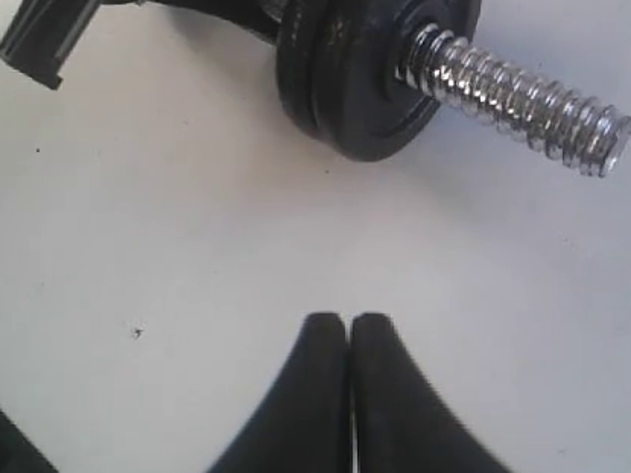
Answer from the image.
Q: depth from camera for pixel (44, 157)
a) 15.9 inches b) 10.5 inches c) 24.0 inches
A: a) 15.9 inches
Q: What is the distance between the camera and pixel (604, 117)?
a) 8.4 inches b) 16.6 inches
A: a) 8.4 inches
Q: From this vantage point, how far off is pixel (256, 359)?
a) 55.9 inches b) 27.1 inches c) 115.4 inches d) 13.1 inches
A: d) 13.1 inches
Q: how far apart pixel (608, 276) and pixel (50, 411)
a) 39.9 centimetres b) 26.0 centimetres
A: b) 26.0 centimetres
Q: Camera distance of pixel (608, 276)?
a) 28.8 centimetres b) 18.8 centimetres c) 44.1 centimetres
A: a) 28.8 centimetres
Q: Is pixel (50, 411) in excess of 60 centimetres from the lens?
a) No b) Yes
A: a) No
